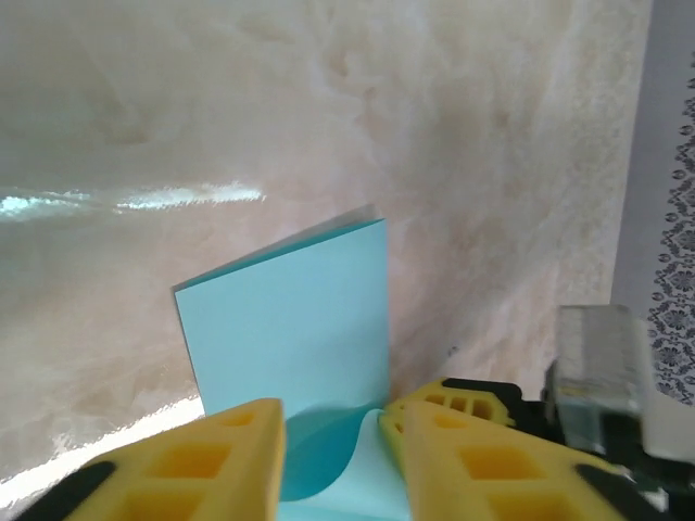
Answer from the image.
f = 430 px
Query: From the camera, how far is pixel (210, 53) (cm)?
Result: It's 12.9 cm away.
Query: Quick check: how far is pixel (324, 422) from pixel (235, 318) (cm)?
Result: roughly 7.6 cm
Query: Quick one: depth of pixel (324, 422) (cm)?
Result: Looks like 19.5 cm.
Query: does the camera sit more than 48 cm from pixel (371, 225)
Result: no
